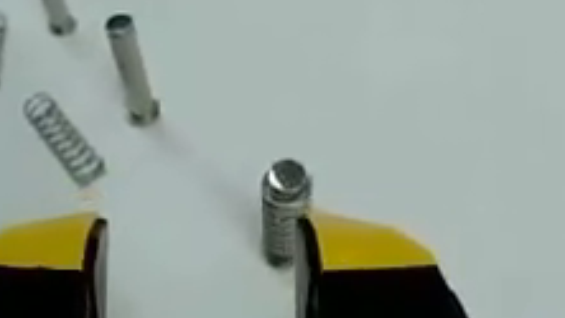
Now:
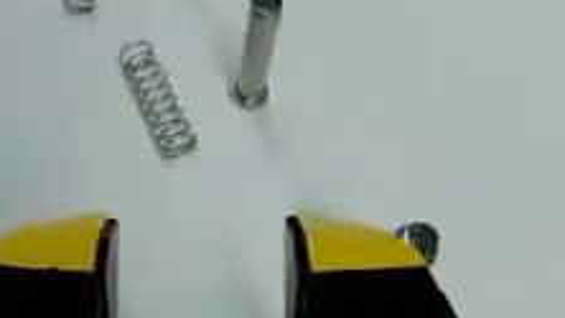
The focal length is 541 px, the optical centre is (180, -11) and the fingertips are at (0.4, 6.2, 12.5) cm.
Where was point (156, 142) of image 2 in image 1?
[71, 173]
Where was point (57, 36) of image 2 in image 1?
out of view
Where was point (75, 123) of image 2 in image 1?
[0, 176]
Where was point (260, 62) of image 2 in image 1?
[139, 80]
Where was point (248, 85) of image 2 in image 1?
[138, 105]
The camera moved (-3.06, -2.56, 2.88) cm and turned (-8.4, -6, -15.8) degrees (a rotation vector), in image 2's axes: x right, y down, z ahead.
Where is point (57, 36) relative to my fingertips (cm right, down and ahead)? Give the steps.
Same point in image 1: out of view, so can't triangulate
Depth ≈ 25.0 cm
Right of the camera = (x - centre x) * depth / focal length = (57 - 180) * 25.0 / 541 = -5.7 cm
Down from the camera = (y - centre y) * depth / focal length = (36 - (-11)) * 25.0 / 541 = 2.2 cm
Offset = (right, down, depth) - fingertips = (-5.7, 2.2, 25.0) - (0.4, 6.2, 12.5) = (-6.1, -4.0, 12.5) cm
If I closed now, would that point be between the fingertips? no
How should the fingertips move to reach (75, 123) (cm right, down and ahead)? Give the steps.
Same point in image 1: (0, 176)
Lens distortion: too large to triangulate
Depth ≈ 21.5 cm
Right of the camera ≈ -4.3 cm
Down from the camera ≈ 5.5 cm
Offset = (right, down, depth) - fingertips = (-4.3, 5.5, 21.5) - (0.4, 6.2, 12.5) = (-4.7, -0.7, 9.0) cm
If I closed now, would that point be between the fingertips? no
